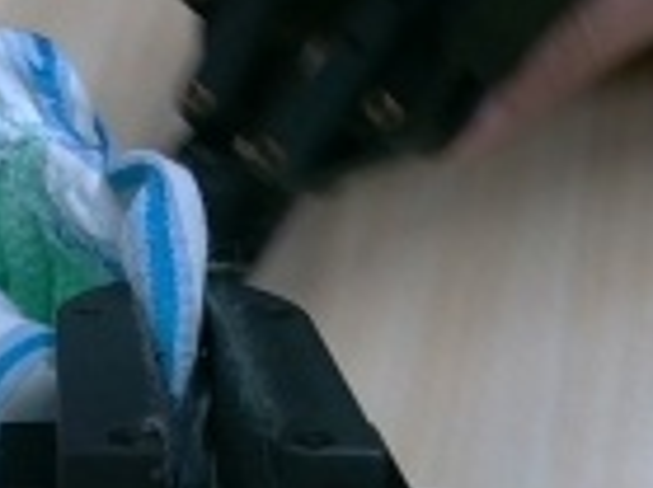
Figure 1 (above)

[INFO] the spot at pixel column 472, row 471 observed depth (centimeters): 20.4
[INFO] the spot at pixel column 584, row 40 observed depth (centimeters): 20.4
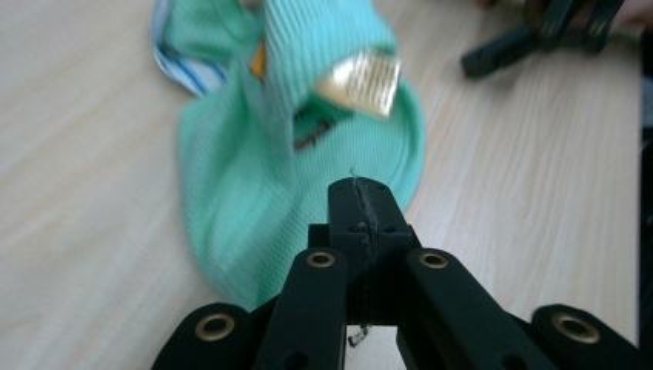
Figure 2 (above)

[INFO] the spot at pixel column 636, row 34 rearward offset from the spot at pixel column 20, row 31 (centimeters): 11.7
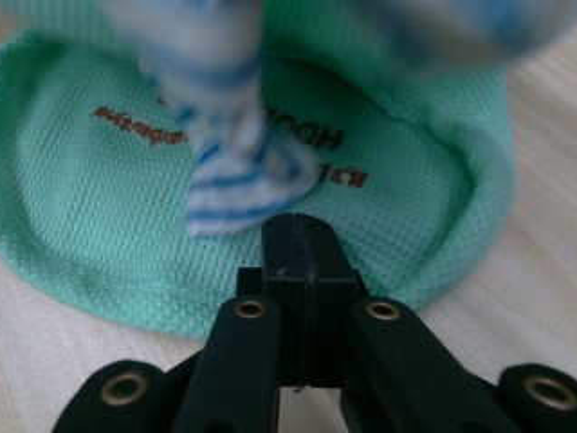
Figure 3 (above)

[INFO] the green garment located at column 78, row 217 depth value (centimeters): 12.0
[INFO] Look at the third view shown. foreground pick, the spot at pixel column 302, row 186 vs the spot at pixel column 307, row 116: spot at pixel column 302, row 186
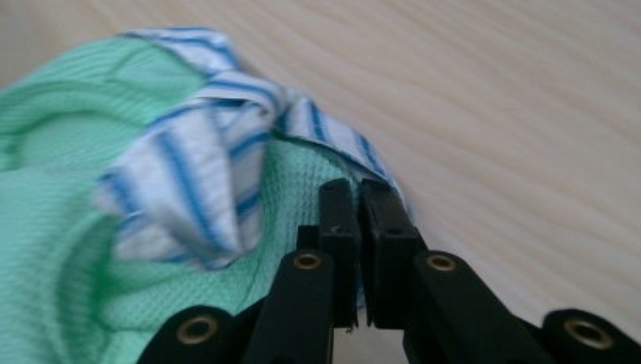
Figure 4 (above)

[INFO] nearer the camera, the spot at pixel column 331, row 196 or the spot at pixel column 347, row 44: spot at pixel column 331, row 196
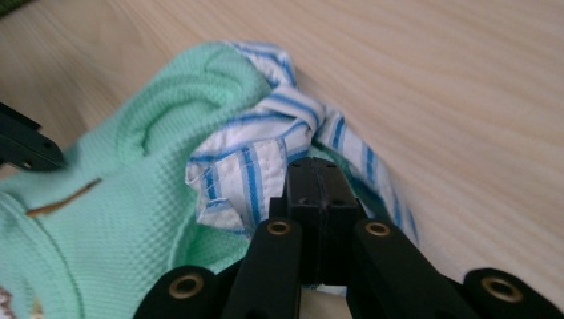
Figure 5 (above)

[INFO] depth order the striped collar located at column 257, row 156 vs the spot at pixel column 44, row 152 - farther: spot at pixel column 44, row 152
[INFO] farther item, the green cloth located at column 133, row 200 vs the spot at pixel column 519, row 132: spot at pixel column 519, row 132
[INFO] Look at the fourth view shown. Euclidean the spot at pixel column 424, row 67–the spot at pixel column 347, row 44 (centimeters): 4.0
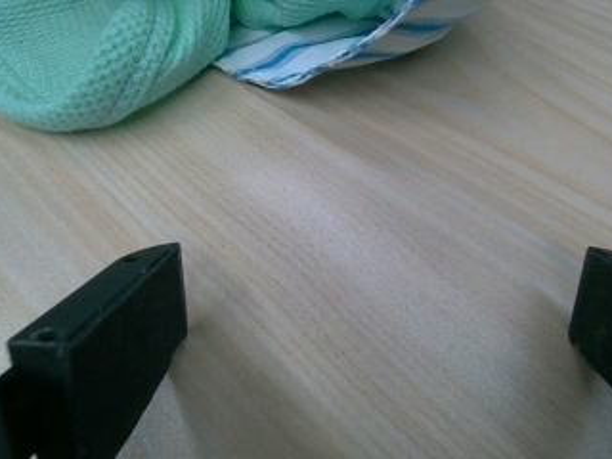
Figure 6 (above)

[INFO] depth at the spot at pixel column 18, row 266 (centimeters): 11.2
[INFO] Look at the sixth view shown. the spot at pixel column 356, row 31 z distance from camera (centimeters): 13.6
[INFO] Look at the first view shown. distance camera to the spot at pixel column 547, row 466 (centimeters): 20.7
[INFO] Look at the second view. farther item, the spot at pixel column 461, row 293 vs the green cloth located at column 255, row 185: green cloth located at column 255, row 185
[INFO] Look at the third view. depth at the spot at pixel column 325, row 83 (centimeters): 13.3
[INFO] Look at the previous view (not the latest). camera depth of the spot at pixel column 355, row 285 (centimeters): 6.9
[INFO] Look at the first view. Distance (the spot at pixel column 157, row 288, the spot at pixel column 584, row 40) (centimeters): 12.8
